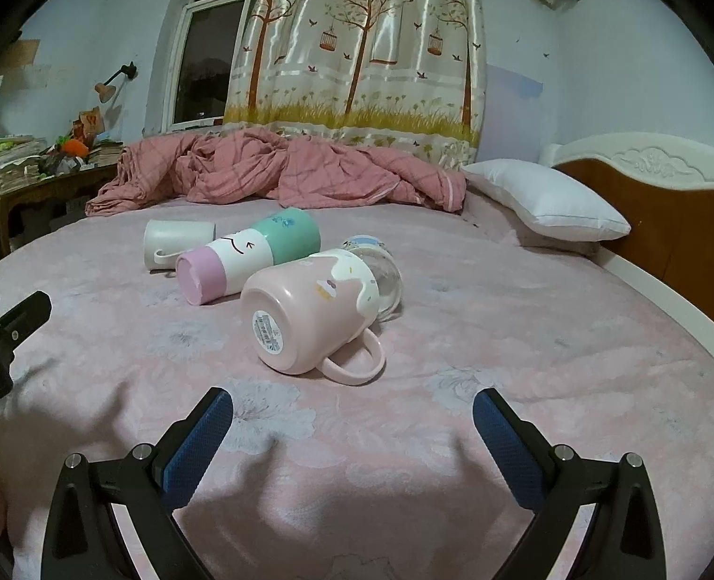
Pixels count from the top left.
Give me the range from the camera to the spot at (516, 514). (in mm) 105mm
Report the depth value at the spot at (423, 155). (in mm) 1185mm
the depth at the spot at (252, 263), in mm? 335mm
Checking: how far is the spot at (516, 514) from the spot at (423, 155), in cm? 132.1cm
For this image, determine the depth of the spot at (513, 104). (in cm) 108.5cm
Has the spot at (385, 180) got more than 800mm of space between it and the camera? Yes
